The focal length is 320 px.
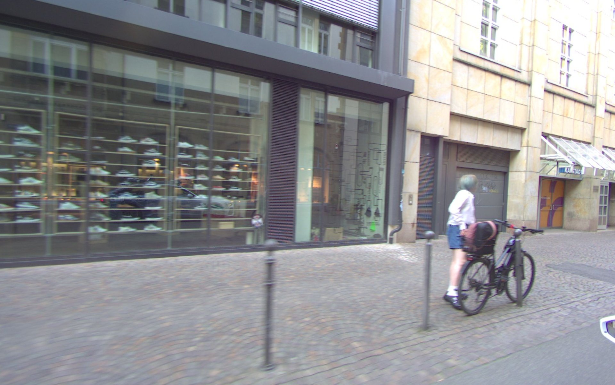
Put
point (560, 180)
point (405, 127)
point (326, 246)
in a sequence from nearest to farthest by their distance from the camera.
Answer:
point (326, 246) → point (405, 127) → point (560, 180)

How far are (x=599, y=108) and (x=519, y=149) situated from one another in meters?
6.34

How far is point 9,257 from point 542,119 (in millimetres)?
16265

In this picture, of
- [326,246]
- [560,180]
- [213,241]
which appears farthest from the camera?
[560,180]

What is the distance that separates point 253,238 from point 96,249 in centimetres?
299

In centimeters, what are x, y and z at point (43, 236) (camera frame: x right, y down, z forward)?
(-436, 66, 516)

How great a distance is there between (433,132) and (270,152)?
544 centimetres

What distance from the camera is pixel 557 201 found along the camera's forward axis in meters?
15.2

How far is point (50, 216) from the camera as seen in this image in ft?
17.5

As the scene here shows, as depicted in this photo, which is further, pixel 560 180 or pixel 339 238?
pixel 560 180

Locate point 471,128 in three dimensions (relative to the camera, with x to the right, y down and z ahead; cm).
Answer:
(550, -217, 1069)

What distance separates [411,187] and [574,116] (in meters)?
10.2

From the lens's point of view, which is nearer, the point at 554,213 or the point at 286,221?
the point at 286,221

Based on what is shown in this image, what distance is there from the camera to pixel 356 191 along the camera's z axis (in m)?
9.92

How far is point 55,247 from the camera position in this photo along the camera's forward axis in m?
5.34

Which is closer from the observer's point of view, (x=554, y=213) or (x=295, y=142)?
(x=295, y=142)

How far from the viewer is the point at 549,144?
13.2 metres

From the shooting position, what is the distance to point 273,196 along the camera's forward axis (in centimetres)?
712

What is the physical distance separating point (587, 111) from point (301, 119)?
14.4 meters

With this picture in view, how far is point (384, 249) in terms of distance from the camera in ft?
24.9

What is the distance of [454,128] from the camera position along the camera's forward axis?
404 inches

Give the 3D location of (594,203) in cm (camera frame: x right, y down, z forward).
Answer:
(1330, 39, 1473)

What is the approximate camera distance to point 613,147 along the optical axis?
15.8m
